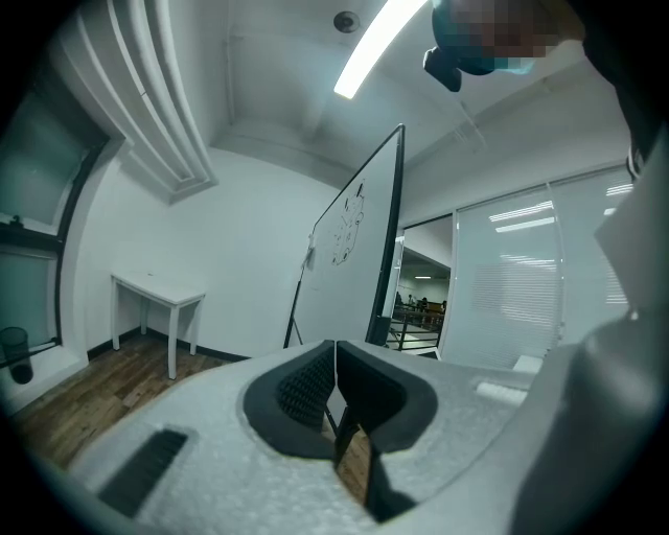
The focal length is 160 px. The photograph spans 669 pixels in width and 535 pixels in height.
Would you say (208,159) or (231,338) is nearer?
(208,159)

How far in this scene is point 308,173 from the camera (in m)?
2.051

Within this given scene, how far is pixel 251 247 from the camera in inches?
65.97

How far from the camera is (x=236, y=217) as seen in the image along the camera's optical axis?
1621 mm

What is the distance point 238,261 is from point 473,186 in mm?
2976

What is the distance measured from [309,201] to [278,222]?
19.49 inches

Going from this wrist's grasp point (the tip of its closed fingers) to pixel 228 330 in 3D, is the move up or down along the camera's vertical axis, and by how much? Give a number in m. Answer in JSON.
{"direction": "down", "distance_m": 0.705}

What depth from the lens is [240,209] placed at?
64.59 inches

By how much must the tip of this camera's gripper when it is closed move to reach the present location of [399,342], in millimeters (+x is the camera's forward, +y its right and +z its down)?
(2649, 1257, 1446)

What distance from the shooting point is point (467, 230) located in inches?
57.57

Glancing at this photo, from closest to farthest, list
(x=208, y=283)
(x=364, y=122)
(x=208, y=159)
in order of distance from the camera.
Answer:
(x=208, y=159) < (x=208, y=283) < (x=364, y=122)

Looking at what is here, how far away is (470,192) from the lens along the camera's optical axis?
4.947 ft

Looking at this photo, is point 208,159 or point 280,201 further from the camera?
point 280,201

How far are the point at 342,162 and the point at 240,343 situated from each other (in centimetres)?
290.6

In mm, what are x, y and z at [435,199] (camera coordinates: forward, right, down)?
(2006, 1490, -982)

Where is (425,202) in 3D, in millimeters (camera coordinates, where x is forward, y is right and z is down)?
(2154, 1415, -979)

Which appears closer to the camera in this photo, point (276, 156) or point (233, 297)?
point (233, 297)

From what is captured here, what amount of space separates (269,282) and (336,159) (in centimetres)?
208.5

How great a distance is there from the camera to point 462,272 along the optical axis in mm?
1439

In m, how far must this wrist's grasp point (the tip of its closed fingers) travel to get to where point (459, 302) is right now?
1.863

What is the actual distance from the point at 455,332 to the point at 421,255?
1.767m

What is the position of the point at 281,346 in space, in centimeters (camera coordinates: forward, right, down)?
(175.1, -64.6, 99.5)

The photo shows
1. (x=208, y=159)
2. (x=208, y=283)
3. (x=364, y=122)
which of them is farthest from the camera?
(x=364, y=122)

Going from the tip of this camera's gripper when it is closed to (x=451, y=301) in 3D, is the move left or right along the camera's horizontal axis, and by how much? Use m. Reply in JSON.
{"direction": "right", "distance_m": 1.263}

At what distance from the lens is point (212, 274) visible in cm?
150.7

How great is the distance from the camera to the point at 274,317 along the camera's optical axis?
173.8 cm

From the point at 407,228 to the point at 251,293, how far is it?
2459mm
